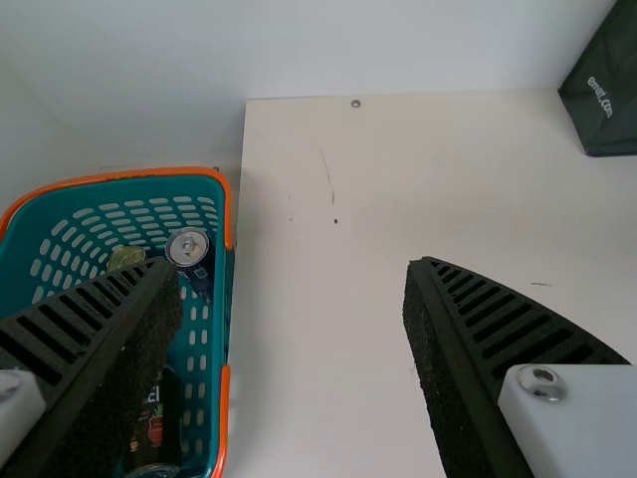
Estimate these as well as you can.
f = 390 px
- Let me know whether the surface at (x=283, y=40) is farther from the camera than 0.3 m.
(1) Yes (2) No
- 1
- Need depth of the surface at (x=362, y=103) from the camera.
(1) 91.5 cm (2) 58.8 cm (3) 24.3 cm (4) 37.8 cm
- 2
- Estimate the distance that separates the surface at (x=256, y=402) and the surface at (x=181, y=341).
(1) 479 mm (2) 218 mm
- 2
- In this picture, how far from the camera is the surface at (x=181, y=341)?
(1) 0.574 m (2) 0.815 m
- 1
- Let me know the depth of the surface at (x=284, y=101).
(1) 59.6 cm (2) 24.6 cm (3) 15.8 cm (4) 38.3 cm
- 1
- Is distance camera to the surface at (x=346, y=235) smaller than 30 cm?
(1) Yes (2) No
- 2
